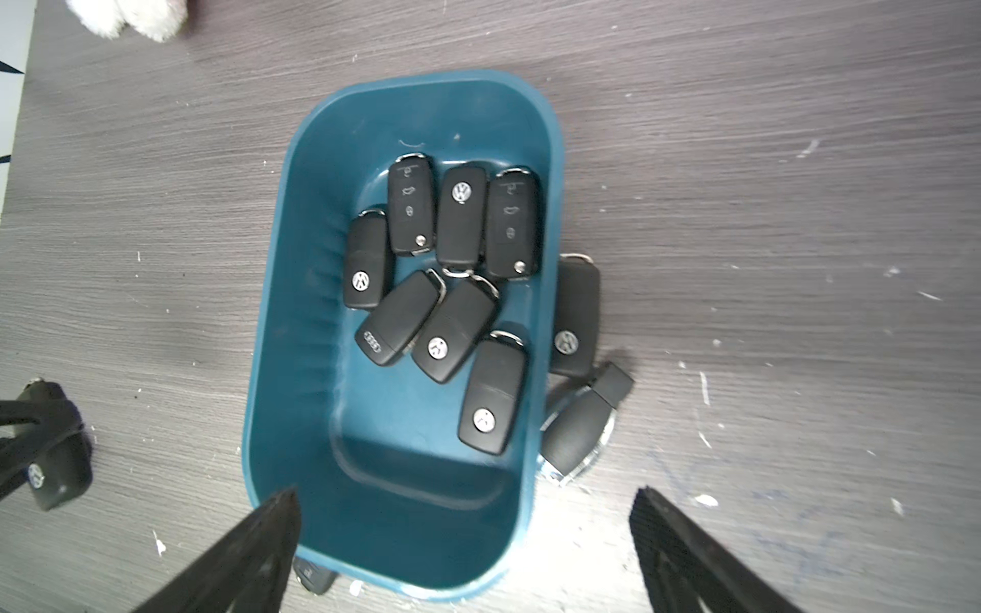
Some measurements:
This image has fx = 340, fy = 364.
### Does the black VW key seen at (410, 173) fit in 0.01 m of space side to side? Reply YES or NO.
NO

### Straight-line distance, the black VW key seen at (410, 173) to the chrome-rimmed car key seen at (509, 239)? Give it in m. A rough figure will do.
approximately 0.08 m

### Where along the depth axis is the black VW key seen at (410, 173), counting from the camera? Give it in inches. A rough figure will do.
approximately 9 in

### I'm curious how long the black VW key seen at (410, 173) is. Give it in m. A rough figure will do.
approximately 0.07 m

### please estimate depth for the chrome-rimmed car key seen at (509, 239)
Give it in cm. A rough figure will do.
approximately 21 cm

